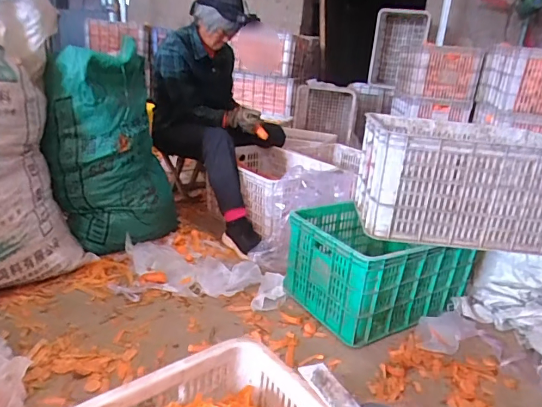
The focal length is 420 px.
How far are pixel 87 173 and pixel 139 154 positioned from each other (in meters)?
0.175

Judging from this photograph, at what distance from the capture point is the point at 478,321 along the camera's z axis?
1.195 metres

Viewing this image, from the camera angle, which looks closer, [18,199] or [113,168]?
[18,199]

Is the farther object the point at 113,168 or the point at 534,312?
the point at 113,168

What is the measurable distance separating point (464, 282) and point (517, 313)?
0.515 feet

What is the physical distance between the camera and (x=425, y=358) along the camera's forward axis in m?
1.041

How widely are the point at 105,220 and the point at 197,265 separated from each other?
0.333 m

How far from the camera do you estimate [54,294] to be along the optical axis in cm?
121.3

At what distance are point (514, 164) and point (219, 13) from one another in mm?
1182

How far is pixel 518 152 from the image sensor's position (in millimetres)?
998

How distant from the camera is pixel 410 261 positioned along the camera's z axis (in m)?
1.070

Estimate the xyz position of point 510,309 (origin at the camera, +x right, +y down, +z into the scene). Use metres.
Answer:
(0.672, 0.297, 1.172)

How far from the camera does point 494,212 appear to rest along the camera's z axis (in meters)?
1.052

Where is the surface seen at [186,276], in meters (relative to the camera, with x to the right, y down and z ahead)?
(-0.258, 0.225, 1.310)

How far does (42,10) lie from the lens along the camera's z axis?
1.140m

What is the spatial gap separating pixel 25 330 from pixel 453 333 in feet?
3.625

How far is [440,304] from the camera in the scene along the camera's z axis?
1226mm

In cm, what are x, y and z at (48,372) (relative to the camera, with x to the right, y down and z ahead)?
(-48.1, 36.6, 93.0)

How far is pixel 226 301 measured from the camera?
4.073ft

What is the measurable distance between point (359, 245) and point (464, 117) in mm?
1172

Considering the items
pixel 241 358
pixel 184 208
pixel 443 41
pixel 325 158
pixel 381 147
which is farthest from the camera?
pixel 443 41

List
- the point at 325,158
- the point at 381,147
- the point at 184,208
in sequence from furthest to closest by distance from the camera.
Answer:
the point at 325,158 → the point at 184,208 → the point at 381,147

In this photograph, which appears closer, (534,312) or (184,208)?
(534,312)
